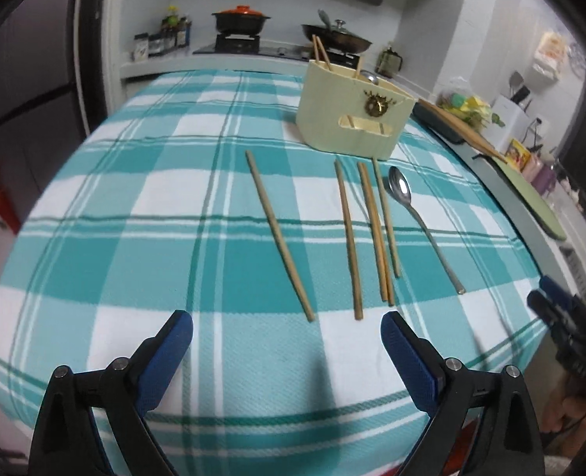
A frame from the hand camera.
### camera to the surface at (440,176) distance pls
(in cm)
41.2 cm

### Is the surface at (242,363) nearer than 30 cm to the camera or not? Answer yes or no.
yes

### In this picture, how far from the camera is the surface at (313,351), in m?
0.156 m

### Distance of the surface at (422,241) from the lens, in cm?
26.3 cm

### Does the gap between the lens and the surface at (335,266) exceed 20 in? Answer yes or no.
no

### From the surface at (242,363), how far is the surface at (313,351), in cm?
5.1 cm

